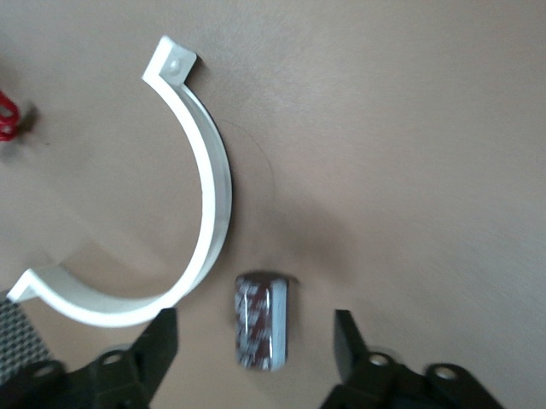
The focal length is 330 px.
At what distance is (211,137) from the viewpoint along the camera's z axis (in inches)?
7.07

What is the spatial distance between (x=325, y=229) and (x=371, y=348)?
0.241ft

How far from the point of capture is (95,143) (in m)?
0.21

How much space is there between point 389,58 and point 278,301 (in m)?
0.14

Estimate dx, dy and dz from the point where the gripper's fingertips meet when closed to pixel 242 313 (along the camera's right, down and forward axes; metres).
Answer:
(-0.007, -0.006, 0.011)

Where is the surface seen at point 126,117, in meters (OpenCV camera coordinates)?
(-0.093, -0.057, 0.206)

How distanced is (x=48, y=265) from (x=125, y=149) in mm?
110

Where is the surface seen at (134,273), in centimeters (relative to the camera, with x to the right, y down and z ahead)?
(-9.5, 4.4, 22.1)

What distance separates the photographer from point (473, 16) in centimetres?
15.3

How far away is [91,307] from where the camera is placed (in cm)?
21.1

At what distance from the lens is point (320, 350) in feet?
0.64

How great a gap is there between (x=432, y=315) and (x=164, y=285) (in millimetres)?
163

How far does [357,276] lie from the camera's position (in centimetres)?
18.4

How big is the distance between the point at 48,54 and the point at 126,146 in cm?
8.2

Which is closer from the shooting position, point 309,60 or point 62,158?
point 309,60

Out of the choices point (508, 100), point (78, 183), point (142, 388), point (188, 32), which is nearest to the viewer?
point (142, 388)

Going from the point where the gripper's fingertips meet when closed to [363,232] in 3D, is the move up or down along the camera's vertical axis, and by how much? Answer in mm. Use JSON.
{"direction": "up", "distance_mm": 49}

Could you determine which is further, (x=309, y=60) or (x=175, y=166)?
(x=175, y=166)

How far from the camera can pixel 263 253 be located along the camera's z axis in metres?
0.20

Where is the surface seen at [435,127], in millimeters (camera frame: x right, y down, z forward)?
(79, -40, 163)

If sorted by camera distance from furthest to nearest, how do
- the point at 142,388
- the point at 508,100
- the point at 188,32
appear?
the point at 188,32, the point at 508,100, the point at 142,388

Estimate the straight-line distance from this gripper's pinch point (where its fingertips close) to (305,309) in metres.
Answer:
0.04

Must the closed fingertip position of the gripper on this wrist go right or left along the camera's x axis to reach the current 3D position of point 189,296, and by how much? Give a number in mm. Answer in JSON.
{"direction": "left", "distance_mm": 45}

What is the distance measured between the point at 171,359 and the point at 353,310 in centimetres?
9.9

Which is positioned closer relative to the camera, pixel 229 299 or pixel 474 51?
pixel 474 51

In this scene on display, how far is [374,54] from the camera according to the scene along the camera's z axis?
0.544 ft

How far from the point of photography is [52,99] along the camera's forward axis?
218 mm
